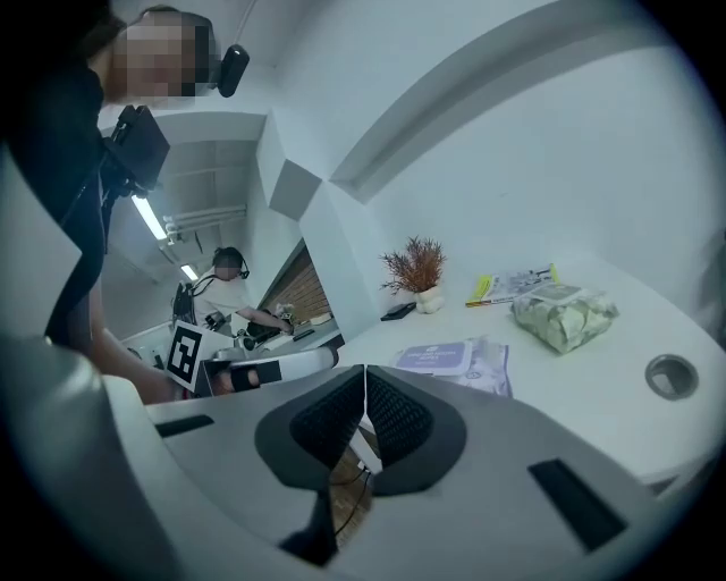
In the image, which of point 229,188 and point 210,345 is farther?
point 229,188

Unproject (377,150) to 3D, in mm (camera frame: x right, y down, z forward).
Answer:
(53, -623, 660)

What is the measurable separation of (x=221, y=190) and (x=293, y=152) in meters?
2.528

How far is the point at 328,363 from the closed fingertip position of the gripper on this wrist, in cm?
6.8

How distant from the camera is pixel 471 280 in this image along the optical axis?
0.611 m

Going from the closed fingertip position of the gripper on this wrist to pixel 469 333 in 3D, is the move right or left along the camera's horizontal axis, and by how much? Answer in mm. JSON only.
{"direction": "right", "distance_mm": 239}

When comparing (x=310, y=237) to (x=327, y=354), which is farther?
(x=310, y=237)

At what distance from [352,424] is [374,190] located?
2.946ft

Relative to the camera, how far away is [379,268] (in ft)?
2.682

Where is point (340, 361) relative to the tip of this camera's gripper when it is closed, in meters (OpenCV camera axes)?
(-0.065, 0.166, 0.369)

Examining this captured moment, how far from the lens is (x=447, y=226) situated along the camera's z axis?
610mm

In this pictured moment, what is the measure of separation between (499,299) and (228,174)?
3254mm

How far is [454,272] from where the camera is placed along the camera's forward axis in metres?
0.652

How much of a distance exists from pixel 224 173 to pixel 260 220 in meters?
1.052

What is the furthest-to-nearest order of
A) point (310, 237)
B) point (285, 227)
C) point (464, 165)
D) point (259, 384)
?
point (285, 227), point (310, 237), point (464, 165), point (259, 384)

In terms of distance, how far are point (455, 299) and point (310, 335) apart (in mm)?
983

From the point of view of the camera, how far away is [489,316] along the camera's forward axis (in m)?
0.363

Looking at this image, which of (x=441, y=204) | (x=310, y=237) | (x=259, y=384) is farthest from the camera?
(x=310, y=237)

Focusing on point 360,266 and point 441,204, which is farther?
point 360,266

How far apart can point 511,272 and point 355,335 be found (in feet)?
2.624

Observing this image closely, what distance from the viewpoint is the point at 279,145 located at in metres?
0.669

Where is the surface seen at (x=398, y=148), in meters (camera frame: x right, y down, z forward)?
(0.144, -0.604, 0.619)

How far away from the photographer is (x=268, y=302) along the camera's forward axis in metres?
3.528

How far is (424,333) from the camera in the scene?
0.446 meters

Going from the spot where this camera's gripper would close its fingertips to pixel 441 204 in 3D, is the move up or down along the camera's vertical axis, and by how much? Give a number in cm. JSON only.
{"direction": "up", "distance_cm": 37.1}

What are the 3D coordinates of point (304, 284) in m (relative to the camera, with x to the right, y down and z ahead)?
(-0.655, -0.028, 1.778)

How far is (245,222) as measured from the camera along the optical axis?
2.708 m
